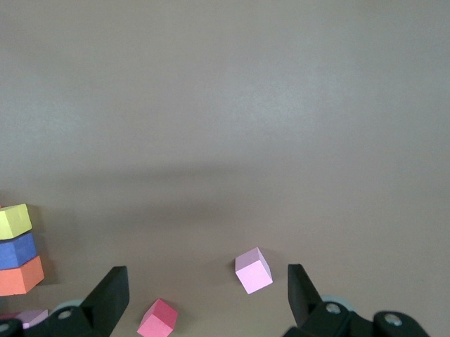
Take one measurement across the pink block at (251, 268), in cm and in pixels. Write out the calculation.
Actual size ≈ 8.1 cm
Edge pixels: (244, 253), (261, 288)
Size in pixels = √((261 - 244)² + (288 - 253)²) = 39 px
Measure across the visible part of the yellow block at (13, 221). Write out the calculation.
Actual size ≈ 6.6 cm
Edge pixels: (11, 206), (16, 236)
Size in pixels = √((16 - 11)² + (236 - 206)²) = 30 px
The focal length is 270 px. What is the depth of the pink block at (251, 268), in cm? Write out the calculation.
Distance from the camera = focal length · actual size / size in pixels = 270 · 8.1 / 39 = 56.1 cm
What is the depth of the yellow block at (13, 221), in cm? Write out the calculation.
Distance from the camera = focal length · actual size / size in pixels = 270 · 6.6 / 30 = 59.4 cm
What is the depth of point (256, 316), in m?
0.656
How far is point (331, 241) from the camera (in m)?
0.623
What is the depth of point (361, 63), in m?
0.565
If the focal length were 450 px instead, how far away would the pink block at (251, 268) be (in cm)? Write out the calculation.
Distance from the camera = focal length · actual size / size in pixels = 450 · 8.1 / 39 = 93.5 cm
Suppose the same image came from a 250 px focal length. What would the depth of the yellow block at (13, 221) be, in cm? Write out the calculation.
Distance from the camera = focal length · actual size / size in pixels = 250 · 6.6 / 30 = 55.0 cm
